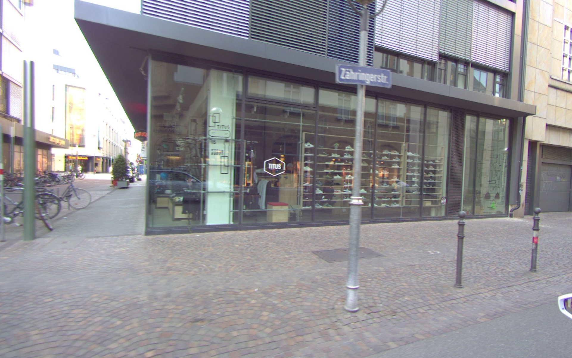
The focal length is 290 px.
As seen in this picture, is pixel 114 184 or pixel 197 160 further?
pixel 114 184

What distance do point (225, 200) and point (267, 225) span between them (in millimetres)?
1222

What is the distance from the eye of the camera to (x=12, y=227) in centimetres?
641

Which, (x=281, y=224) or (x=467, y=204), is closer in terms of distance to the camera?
(x=281, y=224)

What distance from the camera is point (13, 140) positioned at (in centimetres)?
2593

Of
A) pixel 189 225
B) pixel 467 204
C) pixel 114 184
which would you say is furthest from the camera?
pixel 114 184

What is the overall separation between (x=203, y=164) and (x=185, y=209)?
1.09 m

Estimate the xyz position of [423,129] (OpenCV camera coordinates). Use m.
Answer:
(5.09, -1.87, 11.08)

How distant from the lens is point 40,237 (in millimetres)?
5590

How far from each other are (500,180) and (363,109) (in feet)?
38.5

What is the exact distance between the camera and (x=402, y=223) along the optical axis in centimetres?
882

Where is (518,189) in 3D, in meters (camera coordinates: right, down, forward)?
(9.53, 0.34, 12.14)

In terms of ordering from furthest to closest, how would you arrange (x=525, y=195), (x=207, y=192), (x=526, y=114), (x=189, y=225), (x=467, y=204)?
(x=525, y=195) → (x=526, y=114) → (x=467, y=204) → (x=207, y=192) → (x=189, y=225)

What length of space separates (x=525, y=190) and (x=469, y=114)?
196 inches

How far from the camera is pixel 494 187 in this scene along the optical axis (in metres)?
12.2

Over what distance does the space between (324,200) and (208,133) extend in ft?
15.1

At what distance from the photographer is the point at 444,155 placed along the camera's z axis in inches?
408

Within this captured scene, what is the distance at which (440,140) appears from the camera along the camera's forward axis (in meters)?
10.5

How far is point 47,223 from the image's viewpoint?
21.0 feet

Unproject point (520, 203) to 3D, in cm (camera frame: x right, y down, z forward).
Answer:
(969, 91, 1223)

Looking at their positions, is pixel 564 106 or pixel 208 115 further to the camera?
pixel 564 106

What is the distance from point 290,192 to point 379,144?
35.1ft

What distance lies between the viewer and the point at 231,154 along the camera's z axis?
7470mm
